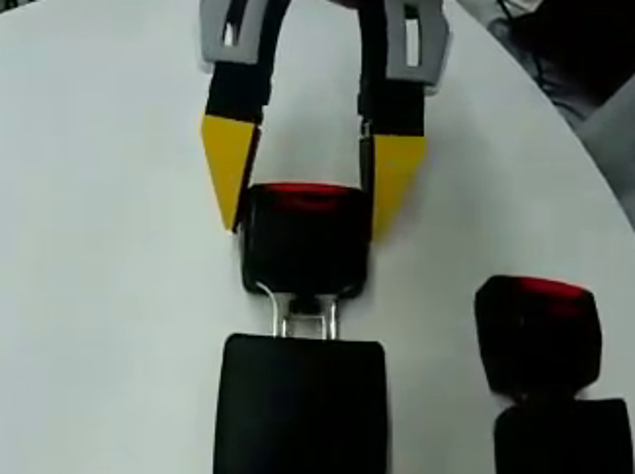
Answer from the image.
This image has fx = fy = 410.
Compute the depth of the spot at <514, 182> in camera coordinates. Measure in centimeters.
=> 24.0 cm
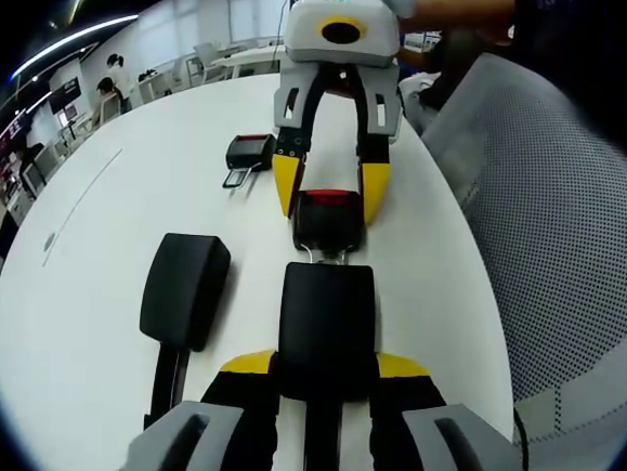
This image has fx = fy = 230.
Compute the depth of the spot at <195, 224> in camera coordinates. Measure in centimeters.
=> 19.1 cm
